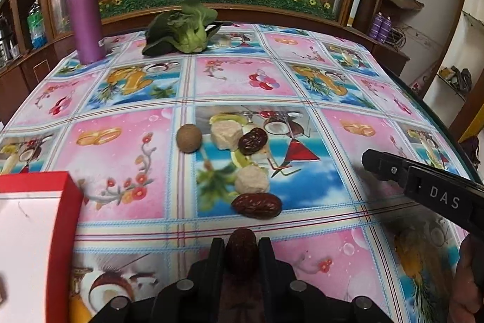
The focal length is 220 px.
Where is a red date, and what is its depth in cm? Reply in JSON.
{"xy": [241, 254], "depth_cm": 10.9}
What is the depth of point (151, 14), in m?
0.762
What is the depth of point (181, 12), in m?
0.234
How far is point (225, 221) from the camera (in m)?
0.142
